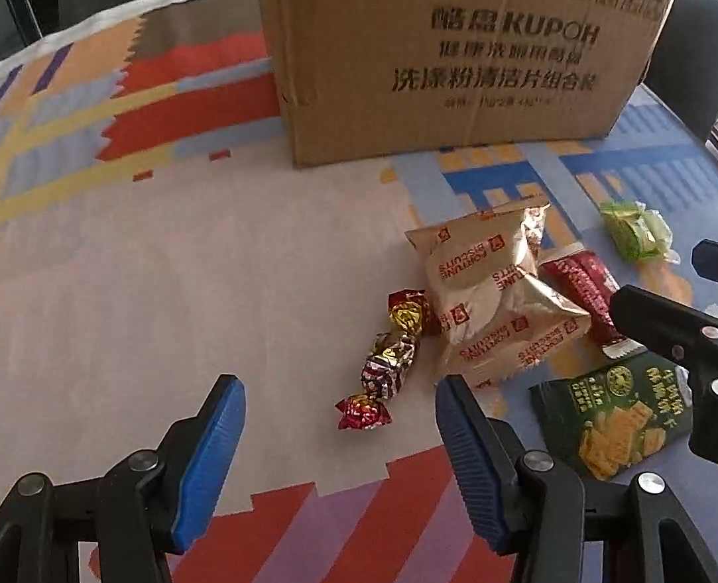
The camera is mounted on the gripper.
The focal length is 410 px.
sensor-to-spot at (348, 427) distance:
13.8 centimetres.
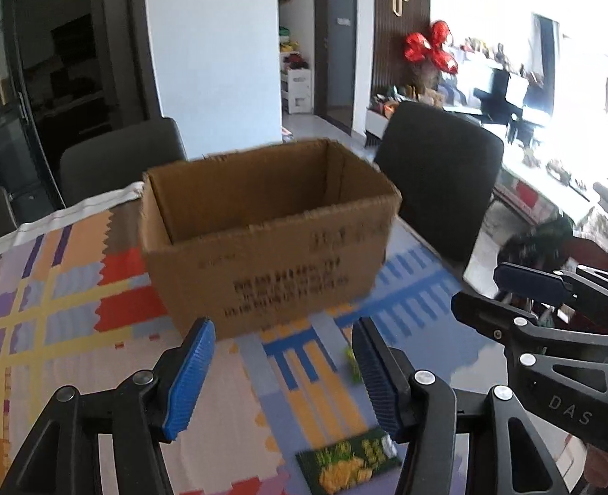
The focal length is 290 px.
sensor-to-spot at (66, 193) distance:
56.4 centimetres.
